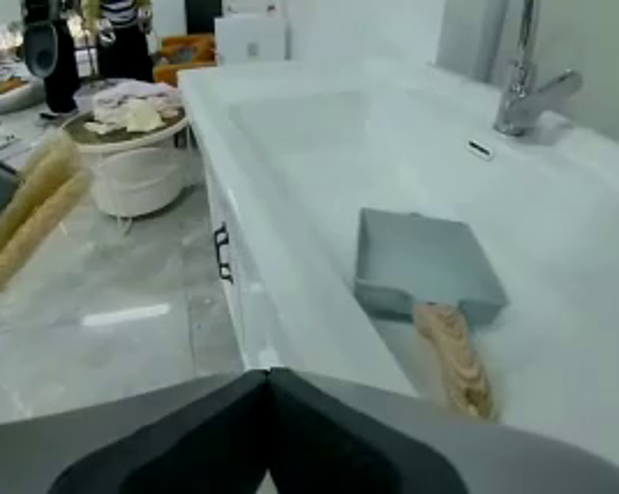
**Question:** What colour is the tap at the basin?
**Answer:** Silver

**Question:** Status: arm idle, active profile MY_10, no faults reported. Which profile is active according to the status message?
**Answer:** MY_10

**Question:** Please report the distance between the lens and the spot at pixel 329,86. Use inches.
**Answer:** roughly 27.4 in

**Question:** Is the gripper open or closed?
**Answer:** Closed

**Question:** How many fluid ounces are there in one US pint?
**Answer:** There are 16 US fluid ounces in one US pint.

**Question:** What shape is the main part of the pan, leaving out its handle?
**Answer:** Roughly square

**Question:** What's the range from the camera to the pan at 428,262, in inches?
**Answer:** roughly 18.7 in

